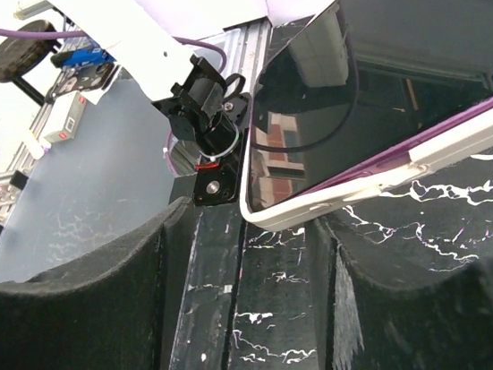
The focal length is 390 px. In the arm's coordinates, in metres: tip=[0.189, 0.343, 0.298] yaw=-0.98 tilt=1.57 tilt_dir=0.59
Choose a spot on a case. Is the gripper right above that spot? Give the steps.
Case: pixel (281, 217)
Going straight down, the gripper lands at: (376, 359)
Gap right in the picture ≈ 0.019 m (as if seen from straight overhead; perspective puts the point's pixel left of the landing spot)
Gap up in the picture ≈ -0.018 m (as if seen from straight overhead; perspective puts the point's pixel above the landing spot)
Picture right, in the arm's axes = (cos(yaw), sin(yaw)) = (cos(-0.98), sin(-0.98)) = (0.557, -0.830)
Picture up, in the arm's axes = (-sin(yaw), cos(yaw)) = (0.830, 0.557)
Move = gap right × picture right + gap up × picture up = 0.019 × (0.557, -0.830) + (-0.018) × (0.830, 0.557) = (-0.004, -0.026) m
Target = tip + move = (0.189, 0.343) + (-0.004, -0.026) = (0.185, 0.317) m
Length of the move = √((-0.004)² + (-0.026)²) = 0.026 m
Lined up (within 0.02 m)? 0.026 ≥ 0.02, so no
